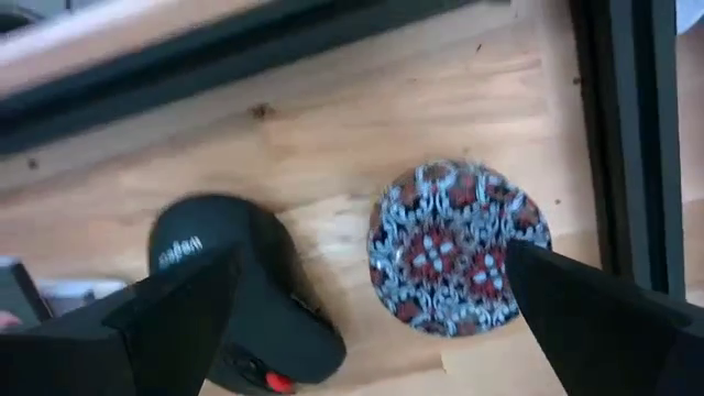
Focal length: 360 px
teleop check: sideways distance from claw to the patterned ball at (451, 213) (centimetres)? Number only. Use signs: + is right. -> +2.1
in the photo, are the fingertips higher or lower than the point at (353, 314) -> higher
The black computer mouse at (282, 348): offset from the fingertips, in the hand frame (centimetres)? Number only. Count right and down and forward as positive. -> (-3.9, +5.2, +1.8)
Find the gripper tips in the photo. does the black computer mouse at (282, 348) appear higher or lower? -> lower
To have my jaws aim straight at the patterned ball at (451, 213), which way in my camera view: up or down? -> up
